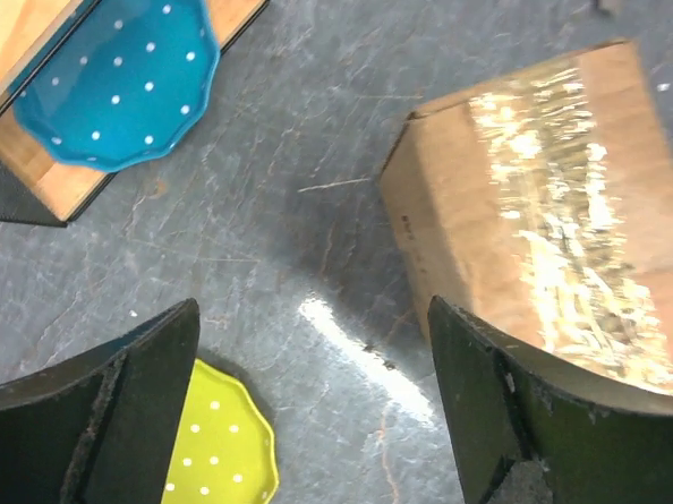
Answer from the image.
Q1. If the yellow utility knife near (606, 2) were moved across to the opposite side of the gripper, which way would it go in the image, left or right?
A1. left

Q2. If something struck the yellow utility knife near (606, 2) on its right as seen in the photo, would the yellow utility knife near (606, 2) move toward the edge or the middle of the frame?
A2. the middle

